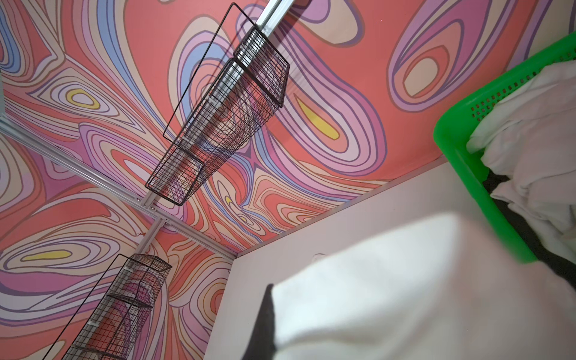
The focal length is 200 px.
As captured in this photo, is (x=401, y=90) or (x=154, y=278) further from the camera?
(x=154, y=278)

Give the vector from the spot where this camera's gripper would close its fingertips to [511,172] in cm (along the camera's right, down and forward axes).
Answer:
(31.2, -5.9, 17.1)

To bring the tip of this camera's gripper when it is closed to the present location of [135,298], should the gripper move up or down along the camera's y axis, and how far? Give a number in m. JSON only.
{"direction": "down", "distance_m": 0.325}

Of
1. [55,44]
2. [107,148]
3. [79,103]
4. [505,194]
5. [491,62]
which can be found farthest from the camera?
[107,148]

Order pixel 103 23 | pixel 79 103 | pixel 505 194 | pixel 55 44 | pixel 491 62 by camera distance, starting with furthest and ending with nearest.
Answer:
1. pixel 79 103
2. pixel 55 44
3. pixel 103 23
4. pixel 491 62
5. pixel 505 194

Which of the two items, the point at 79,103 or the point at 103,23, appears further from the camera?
the point at 79,103

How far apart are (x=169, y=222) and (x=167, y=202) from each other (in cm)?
9.6

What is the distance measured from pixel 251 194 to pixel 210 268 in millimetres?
453

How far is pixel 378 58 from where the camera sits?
0.38 metres

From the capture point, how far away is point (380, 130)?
470 millimetres

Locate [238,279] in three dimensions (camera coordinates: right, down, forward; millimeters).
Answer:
(-155, 387, 835)

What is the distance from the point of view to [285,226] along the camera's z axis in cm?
78.6

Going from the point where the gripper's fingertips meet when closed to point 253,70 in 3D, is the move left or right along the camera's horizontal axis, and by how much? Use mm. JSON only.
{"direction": "left", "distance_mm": 46}

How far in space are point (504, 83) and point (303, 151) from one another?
387mm

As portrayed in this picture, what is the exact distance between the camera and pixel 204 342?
2.600 ft

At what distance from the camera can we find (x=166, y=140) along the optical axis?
63.0 centimetres

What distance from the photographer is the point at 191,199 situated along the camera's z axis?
80.3cm

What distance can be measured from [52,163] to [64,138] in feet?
0.36

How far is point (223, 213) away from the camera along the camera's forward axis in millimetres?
818

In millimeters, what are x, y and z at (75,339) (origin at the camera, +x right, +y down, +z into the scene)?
(-568, 426, 569)

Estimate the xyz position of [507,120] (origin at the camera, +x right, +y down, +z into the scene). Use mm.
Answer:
(370, -89, 322)

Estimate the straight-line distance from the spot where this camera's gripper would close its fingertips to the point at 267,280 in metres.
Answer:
0.66

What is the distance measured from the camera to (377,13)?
0.34 metres

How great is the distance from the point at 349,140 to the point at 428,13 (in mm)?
248

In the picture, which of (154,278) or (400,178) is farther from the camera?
(154,278)

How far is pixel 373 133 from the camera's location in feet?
1.57

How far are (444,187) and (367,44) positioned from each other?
30.9 centimetres
